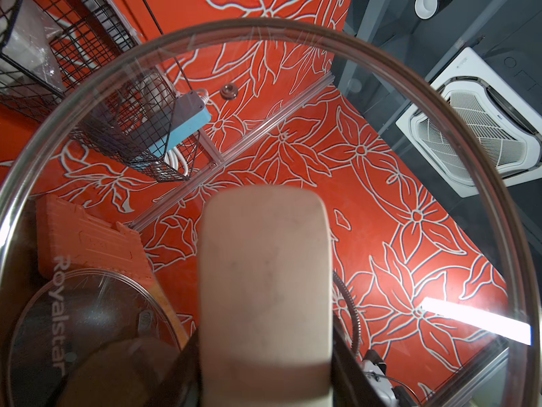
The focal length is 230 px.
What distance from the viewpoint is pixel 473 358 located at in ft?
2.387

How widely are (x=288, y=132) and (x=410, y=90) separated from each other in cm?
77.3

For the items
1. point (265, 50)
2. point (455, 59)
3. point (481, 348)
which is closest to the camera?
point (265, 50)

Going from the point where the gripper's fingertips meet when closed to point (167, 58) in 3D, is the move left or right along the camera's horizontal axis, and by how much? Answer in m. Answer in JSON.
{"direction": "left", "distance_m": 0.064}

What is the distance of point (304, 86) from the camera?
0.848 m

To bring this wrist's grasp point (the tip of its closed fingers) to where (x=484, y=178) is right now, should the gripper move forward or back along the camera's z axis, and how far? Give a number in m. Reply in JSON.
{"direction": "forward", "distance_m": 0.033}

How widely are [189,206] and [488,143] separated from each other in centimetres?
202.0

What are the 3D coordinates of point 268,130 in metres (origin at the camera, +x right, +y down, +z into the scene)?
(-0.011, -0.268, 0.878)

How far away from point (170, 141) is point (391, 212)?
0.743m

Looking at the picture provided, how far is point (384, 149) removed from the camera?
2.770ft

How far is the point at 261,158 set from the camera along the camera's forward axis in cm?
87.4

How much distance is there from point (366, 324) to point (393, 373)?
0.151 m

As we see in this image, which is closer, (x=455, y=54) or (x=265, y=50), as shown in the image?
(x=265, y=50)

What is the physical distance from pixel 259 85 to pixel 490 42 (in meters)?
1.974

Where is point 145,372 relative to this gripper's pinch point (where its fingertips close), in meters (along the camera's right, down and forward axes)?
(-0.131, 0.118, 0.144)

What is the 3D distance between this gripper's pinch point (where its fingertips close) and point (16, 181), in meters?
0.152

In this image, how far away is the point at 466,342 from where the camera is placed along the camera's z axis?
2.422ft

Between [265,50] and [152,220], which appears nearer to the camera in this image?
[265,50]

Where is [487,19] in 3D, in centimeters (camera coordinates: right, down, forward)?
(128.7, -102.3, 134.4)

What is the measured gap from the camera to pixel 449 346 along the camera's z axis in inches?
29.12

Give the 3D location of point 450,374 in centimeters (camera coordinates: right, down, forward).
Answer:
(55.4, 49.5, 72.9)

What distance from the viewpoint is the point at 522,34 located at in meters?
1.448

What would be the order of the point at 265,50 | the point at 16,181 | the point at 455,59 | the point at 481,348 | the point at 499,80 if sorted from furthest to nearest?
the point at 455,59 > the point at 499,80 > the point at 481,348 > the point at 265,50 > the point at 16,181

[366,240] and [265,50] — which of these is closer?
[265,50]

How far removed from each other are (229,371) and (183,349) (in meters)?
0.017

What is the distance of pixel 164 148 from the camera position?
1.183 ft

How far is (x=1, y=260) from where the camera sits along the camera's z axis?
0.396 feet
